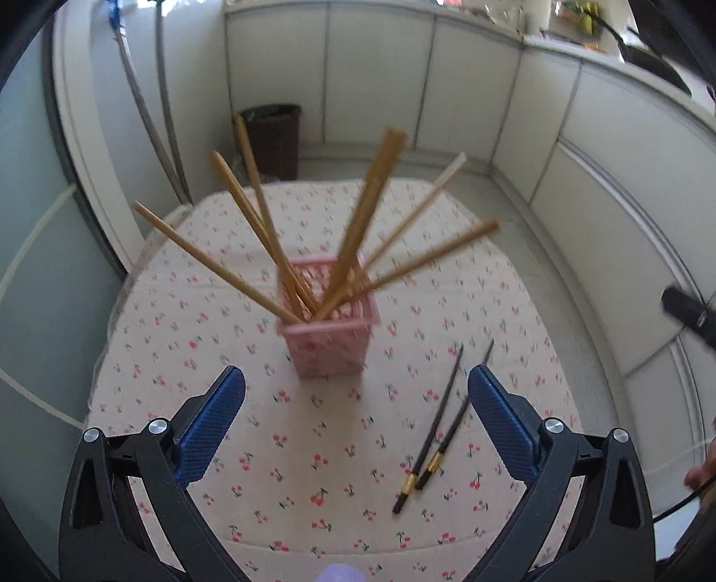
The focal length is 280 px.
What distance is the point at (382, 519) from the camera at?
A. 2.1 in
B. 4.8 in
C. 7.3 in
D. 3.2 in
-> C
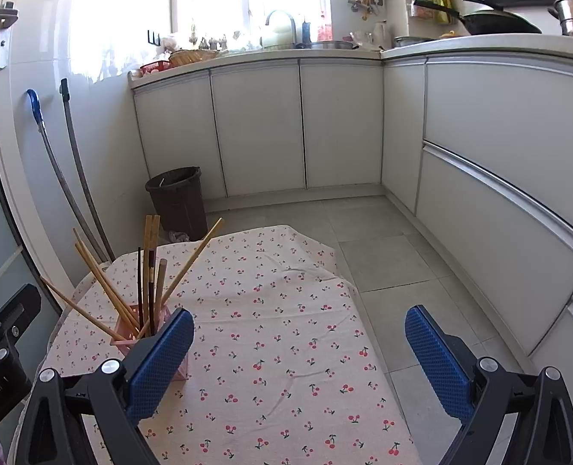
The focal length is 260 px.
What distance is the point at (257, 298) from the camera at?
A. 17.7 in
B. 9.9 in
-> A
